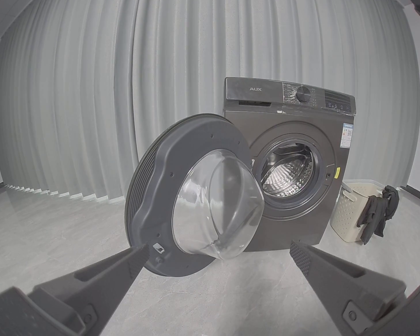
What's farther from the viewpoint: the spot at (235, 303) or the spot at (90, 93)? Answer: That would be the spot at (90, 93).
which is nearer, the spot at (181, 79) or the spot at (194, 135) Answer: The spot at (194, 135) is the nearer one.
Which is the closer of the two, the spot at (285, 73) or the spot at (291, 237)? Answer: The spot at (291, 237), by the look of it.
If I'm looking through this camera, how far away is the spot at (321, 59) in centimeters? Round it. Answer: Its depth is about 81 cm.
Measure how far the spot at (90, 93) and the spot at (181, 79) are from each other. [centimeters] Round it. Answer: ~76 cm
